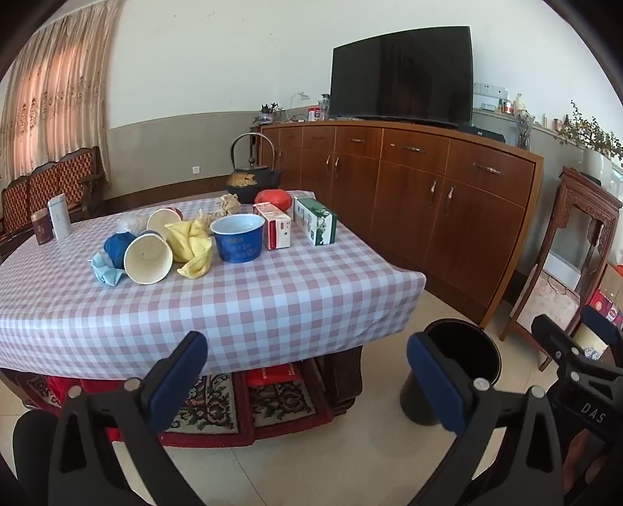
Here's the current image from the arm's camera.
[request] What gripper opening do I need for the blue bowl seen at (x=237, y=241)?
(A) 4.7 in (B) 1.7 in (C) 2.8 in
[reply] (C)
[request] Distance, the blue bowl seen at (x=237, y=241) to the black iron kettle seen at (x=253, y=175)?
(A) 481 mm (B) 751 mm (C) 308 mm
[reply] (C)
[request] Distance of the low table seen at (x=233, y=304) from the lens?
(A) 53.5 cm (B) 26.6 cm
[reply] (B)
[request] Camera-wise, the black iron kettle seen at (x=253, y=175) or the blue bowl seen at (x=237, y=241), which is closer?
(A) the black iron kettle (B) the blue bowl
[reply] (B)
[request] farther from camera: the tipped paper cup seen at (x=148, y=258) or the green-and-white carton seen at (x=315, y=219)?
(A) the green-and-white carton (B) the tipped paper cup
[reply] (A)
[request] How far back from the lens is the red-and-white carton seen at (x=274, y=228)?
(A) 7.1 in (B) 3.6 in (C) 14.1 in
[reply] (C)
